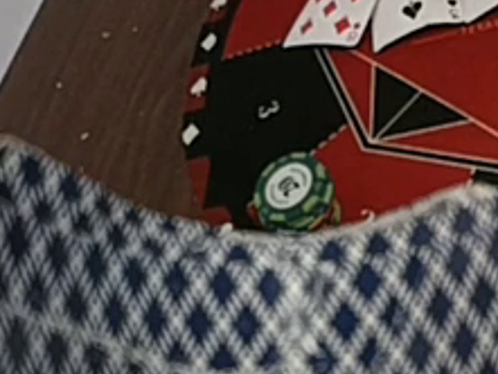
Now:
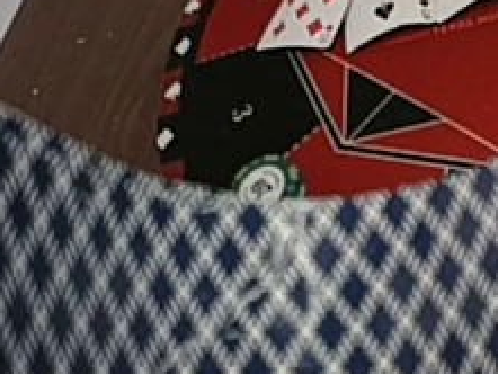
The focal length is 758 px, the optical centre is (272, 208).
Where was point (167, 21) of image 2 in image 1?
[194, 16]
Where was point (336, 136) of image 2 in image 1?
[363, 134]
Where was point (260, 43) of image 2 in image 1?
[287, 41]
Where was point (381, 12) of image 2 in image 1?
[409, 11]
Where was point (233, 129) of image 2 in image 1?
[259, 126]
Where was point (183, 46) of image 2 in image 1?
[209, 41]
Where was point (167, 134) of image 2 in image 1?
[193, 129]
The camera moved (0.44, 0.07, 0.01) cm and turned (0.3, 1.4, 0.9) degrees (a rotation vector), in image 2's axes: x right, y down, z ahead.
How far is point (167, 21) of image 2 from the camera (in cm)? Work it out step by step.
Match in image 1: (194, 16)
Lens distortion: too large to triangulate
Depth by eye ≈ 57.4 cm
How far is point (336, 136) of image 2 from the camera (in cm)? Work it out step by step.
Match in image 1: (363, 134)
Lens distortion: small
Without the rotation = (363, 134) rotated by (-0.3, -1.4, -0.9) degrees = (343, 137)
Shift in x = 343 - 336 = 7 px, too small to triangulate
Depth by eye ≈ 42.6 cm
